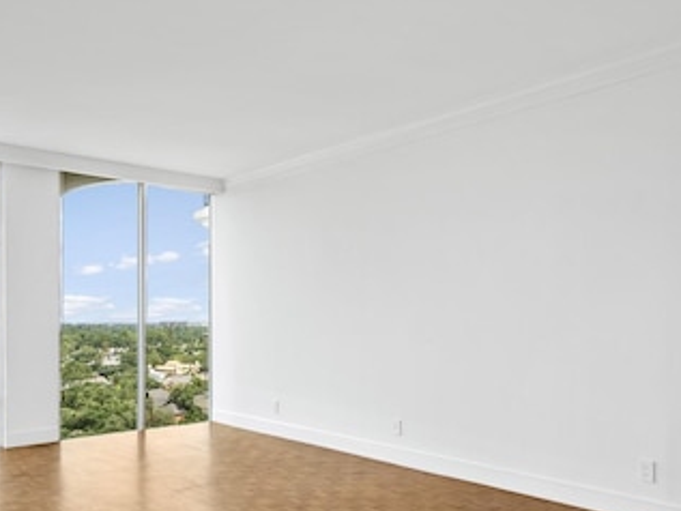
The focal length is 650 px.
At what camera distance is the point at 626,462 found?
13.0ft

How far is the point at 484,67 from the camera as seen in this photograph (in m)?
4.37

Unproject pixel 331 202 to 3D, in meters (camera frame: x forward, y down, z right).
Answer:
(6.42, -0.48, -0.08)

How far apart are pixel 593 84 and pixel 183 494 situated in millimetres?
3944

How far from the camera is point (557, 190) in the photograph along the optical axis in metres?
4.53

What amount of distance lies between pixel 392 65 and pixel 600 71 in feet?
4.35

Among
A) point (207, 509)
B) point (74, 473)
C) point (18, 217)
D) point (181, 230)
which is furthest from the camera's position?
point (181, 230)

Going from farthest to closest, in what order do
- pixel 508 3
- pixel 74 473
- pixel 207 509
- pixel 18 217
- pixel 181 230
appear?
pixel 181 230 > pixel 18 217 > pixel 74 473 > pixel 207 509 > pixel 508 3

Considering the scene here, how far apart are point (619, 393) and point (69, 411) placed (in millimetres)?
5409

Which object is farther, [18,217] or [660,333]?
[18,217]

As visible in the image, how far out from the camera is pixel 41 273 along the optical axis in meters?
6.64

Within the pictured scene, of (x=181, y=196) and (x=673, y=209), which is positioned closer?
(x=673, y=209)

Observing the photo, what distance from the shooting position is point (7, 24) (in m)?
3.81

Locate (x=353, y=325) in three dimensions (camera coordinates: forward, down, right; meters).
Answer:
(6.09, 0.67, 0.13)

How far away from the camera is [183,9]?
3.62m

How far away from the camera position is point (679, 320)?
150 inches

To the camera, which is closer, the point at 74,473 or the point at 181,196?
the point at 74,473

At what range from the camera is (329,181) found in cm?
646

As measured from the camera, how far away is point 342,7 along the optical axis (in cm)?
357

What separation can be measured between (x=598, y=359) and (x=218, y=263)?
4.87m

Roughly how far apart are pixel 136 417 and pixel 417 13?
548 cm

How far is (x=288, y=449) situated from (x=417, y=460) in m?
1.41

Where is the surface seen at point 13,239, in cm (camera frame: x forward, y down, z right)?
(650, -13, -316)
